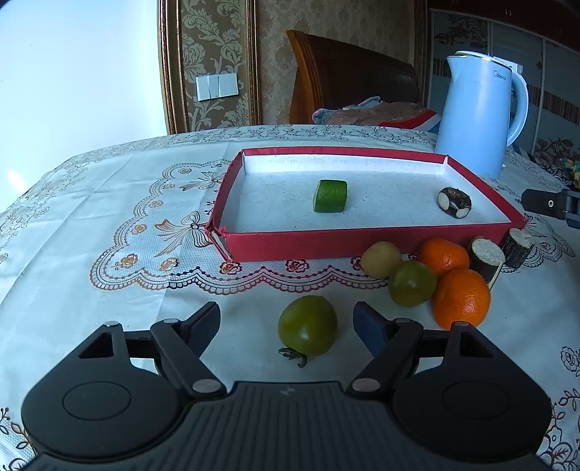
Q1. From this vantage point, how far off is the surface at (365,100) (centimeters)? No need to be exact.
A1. 144 cm

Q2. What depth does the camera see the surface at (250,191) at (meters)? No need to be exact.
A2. 0.32 m

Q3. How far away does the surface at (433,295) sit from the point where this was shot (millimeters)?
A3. 167 mm

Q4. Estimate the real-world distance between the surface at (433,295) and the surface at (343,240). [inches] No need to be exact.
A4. 3 in

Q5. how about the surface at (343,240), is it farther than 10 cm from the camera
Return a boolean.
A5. true

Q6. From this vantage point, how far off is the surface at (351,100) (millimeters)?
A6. 1353 mm

